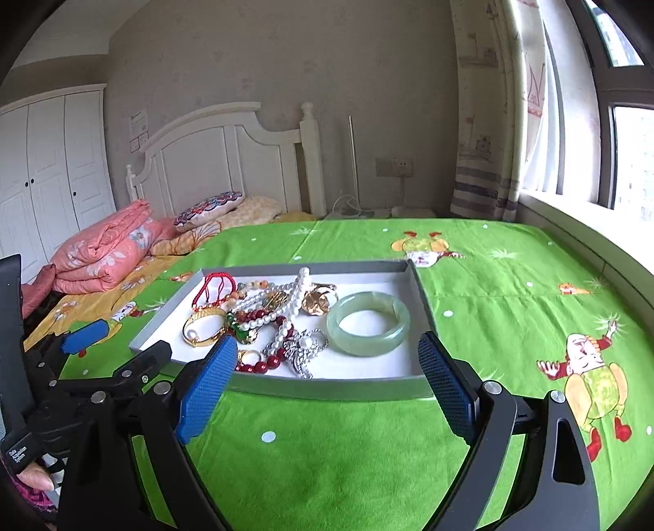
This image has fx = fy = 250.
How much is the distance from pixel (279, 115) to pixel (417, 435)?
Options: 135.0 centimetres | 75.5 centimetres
135.0 centimetres
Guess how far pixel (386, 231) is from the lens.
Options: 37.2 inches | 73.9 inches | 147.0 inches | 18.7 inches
18.7 inches
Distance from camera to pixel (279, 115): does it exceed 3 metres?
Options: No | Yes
No
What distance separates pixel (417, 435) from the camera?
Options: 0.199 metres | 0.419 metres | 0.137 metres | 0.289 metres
0.137 metres
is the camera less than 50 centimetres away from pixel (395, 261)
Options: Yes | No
Yes
